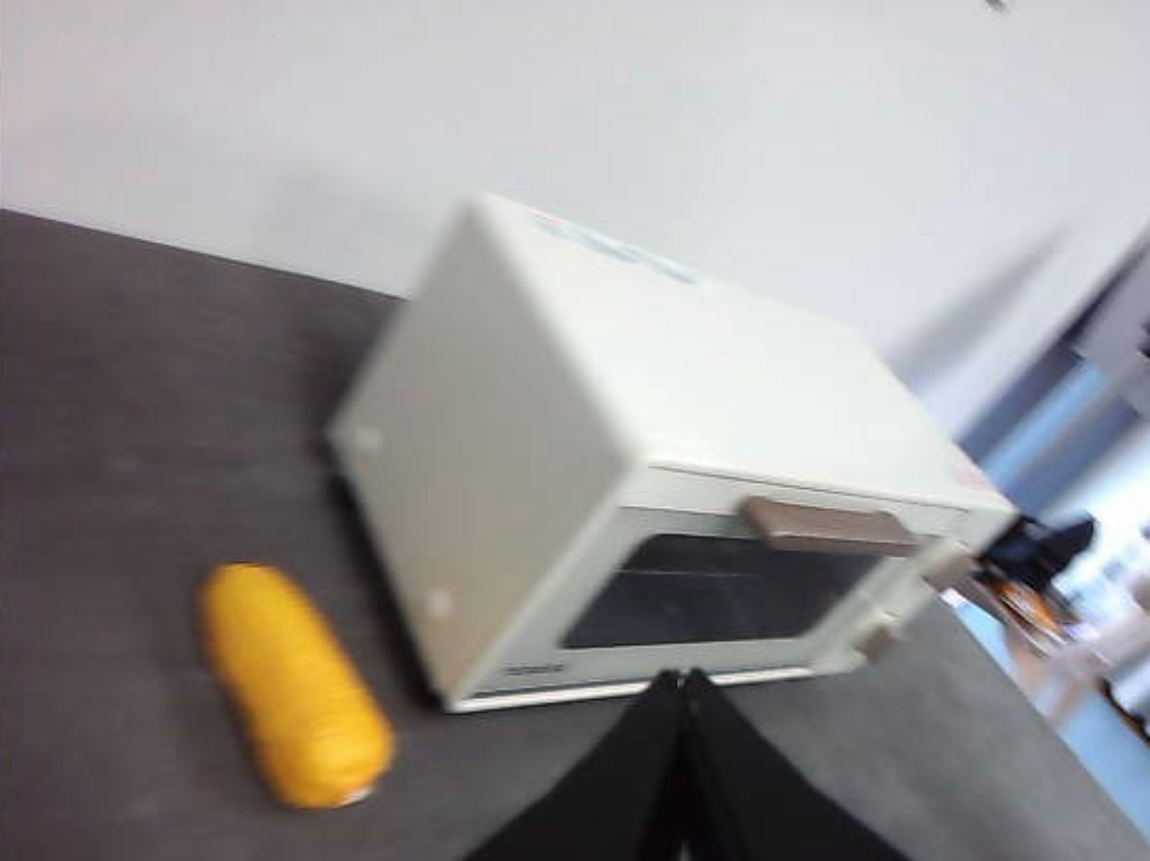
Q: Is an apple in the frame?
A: No
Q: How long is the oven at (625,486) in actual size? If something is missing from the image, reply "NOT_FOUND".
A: 407 mm
